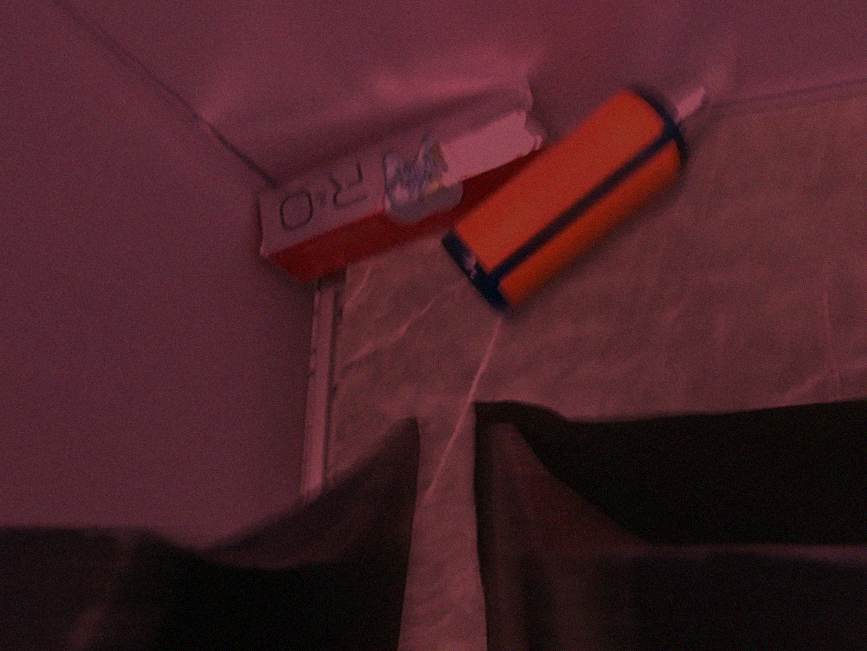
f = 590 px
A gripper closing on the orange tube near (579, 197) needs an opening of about 0.054 meters.
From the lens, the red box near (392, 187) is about 0.351 meters away.
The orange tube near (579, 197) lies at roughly 0.303 meters from the camera.
